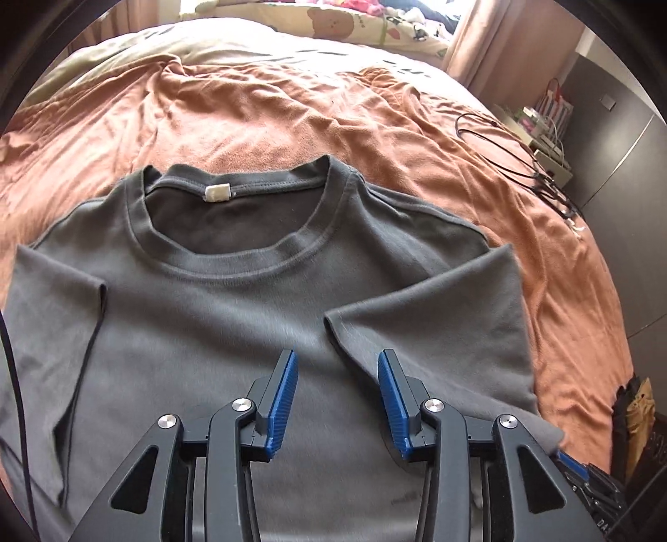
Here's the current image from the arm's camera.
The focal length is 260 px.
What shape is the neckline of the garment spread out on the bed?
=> Round
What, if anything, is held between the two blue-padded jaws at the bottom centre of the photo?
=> Nothing is held between the jaws, which are open.
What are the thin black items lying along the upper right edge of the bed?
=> Cables
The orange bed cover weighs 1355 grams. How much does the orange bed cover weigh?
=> 1355 grams
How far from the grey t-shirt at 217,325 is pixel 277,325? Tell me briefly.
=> They're about 40 mm apart.
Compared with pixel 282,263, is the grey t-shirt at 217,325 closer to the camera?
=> Yep.
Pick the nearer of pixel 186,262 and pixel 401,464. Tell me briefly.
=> The nearer one is pixel 401,464.
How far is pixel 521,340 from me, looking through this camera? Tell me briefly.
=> Around 172 mm.
